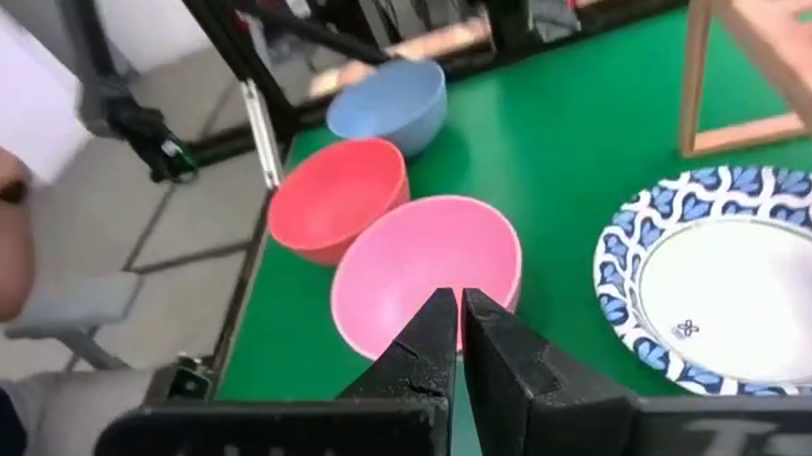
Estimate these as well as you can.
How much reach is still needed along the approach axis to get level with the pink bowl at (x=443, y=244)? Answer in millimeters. The pink bowl at (x=443, y=244) is 283 millimeters ahead.
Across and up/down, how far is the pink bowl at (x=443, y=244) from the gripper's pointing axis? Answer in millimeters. You'd move 7 millimeters to the right and 87 millimeters down.
